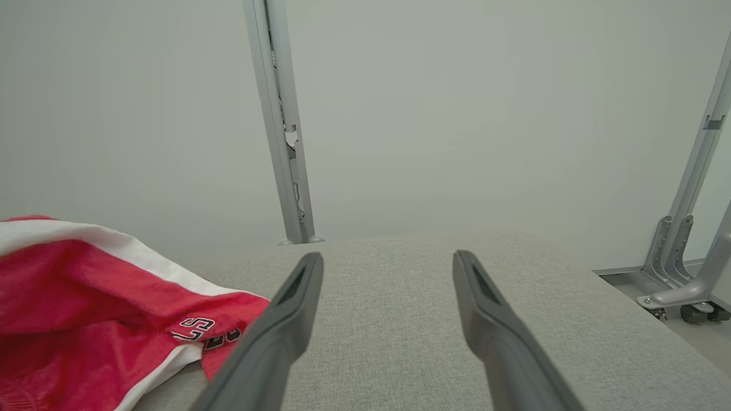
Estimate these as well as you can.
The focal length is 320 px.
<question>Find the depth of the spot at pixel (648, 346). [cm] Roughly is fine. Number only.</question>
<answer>25</answer>
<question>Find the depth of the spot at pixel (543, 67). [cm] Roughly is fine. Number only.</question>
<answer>69</answer>
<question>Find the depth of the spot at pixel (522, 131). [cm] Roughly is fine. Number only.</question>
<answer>73</answer>
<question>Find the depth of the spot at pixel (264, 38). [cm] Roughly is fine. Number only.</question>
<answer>65</answer>
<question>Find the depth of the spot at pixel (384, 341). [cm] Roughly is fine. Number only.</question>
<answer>27</answer>
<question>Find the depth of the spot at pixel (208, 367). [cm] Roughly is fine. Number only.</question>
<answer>24</answer>
